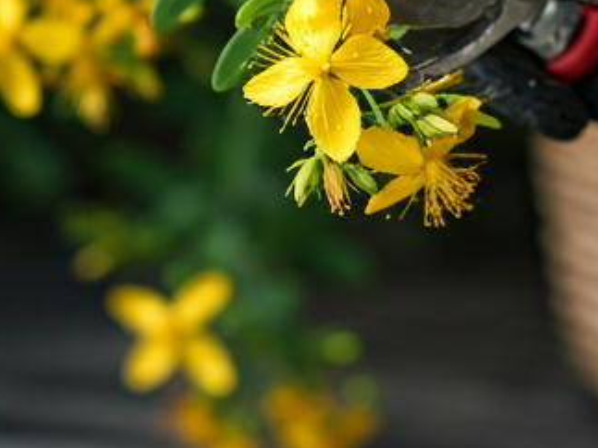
Q1. What's the distance to the yellow flower near 324,78 from the camera position?
A1. 34.3 centimetres or so.

